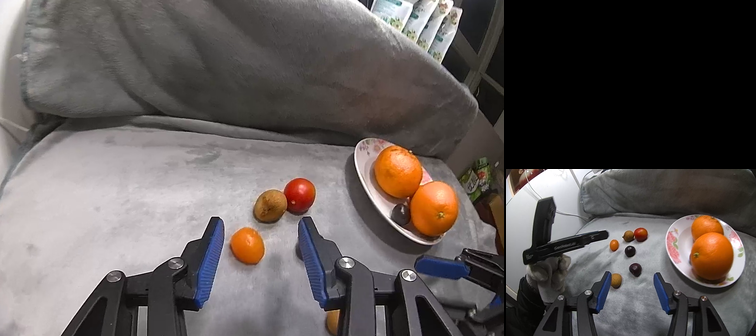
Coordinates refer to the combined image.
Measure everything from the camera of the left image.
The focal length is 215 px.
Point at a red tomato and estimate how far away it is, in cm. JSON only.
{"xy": [299, 195], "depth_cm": 19.1}
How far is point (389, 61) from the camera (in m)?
0.207
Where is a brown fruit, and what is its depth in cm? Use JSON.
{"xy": [270, 206], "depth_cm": 17.7}
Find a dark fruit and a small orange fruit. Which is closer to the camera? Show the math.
Dark fruit: at (401, 214), depth ≈ 21.2 cm
Small orange fruit: at (247, 246), depth ≈ 15.1 cm
Depths: 15.1 < 21.2
Answer: small orange fruit
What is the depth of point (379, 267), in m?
0.178
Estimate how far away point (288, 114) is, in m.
0.252
